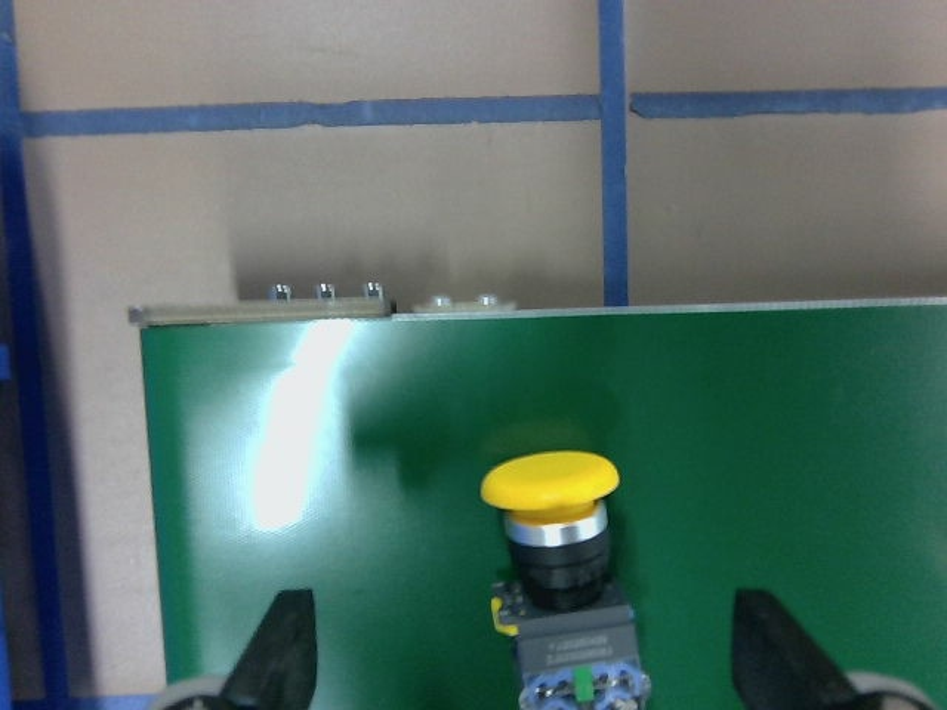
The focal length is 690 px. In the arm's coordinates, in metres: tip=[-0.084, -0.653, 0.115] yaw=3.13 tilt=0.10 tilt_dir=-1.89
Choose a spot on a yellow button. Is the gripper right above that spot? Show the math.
Yellow button: pixel (554, 487)
Going straight down, the gripper lands at: (514, 542)
Error right in the picture ≈ 0.013 m
Error up in the picture ≈ 0.017 m
Picture right, in the arm's axes = (cos(yaw), sin(yaw)) = (cos(3.13), sin(3.13)) = (-1.000, 0.012)
Picture up, in the arm's axes = (-sin(yaw), cos(yaw)) = (-0.012, -1.000)
Move = error right · picture right + error up · picture up = 0.013 · (-1.000, 0.012) + 0.017 · (-0.012, -1.000) = (-0.013, -0.017) m
Goal = tip + move = (-0.084, -0.653) + (-0.013, -0.017) = (-0.097, -0.670) m
Distance to move = √((-0.013)² + (-0.017)²) = 0.021 m
Lined up (within 0.02 m)? 0.021 ≥ 0.02, so no
